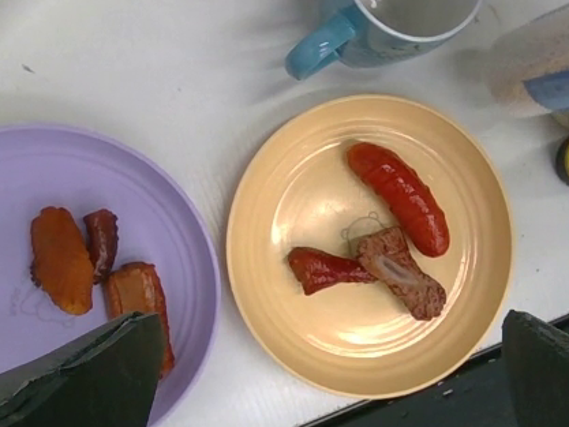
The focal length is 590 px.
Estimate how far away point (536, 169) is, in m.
0.448
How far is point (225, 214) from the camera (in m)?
0.387
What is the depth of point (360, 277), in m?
0.392
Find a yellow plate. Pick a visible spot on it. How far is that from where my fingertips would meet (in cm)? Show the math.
Where the fingertips would meet: pixel (329, 325), depth ~ 14.9 cm
Yellow plate: pixel (341, 334), depth ~ 40.2 cm
Ahead = object depth - fingertip depth = 40.2 - 14.9 = 25.3 cm
Right of the fingertips ~ 0.6 cm
Down from the fingertips ~ 3.8 cm
Distance = sqrt(ahead**2 + right**2 + down**2) = sqrt(25.3**2 + 0.6**2 + 3.8**2) = 25.6 cm
